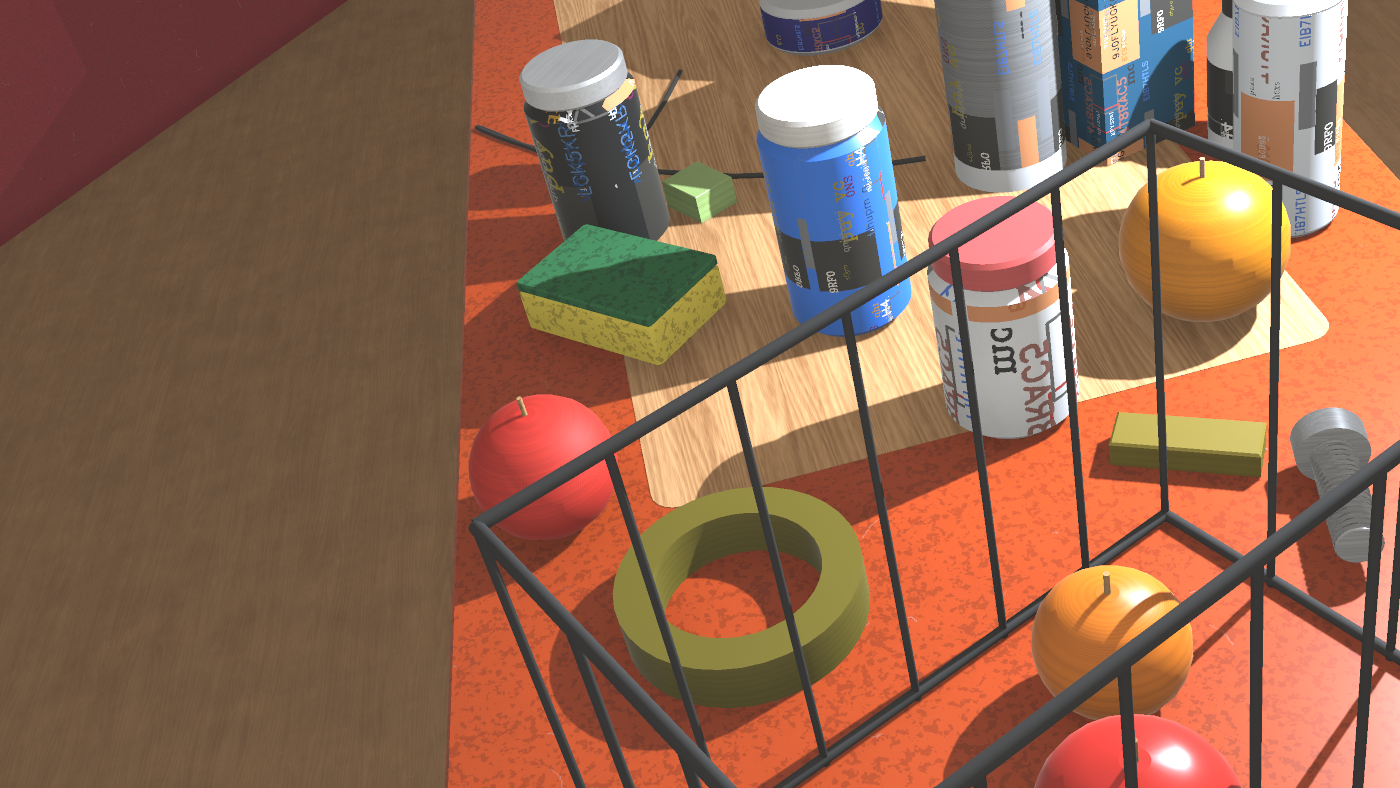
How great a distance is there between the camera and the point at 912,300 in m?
0.861

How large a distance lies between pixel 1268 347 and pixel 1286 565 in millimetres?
148

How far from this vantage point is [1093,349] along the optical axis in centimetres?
79.7

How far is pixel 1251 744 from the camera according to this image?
0.448 metres

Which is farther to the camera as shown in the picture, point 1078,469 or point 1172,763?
point 1078,469

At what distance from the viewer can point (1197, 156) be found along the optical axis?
91.4cm

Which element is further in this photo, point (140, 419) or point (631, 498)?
point (140, 419)

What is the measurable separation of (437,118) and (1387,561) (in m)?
2.604

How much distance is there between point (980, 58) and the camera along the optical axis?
0.875 m

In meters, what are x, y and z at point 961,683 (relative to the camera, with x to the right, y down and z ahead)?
(0.107, 0.118, 0.648)

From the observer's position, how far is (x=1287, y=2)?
0.757 meters

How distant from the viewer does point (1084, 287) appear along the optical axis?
0.838m

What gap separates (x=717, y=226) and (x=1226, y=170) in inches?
12.36

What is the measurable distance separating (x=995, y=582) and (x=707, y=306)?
0.293 m

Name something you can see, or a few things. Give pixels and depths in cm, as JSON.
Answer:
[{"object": "jar", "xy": [832, 193], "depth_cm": 78.6}]

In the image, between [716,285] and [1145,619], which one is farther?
[716,285]

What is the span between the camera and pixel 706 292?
876mm

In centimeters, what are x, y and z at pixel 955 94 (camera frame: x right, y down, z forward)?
(14.6, -17.1, 90.4)
